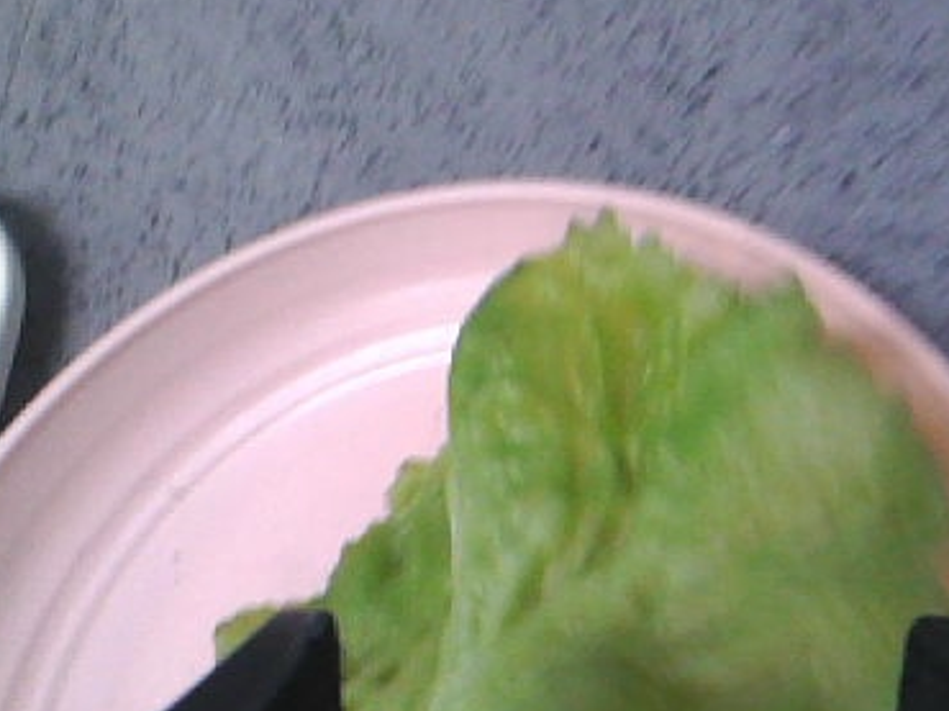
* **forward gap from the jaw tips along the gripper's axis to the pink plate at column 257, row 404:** 12.3 cm
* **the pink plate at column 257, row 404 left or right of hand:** left
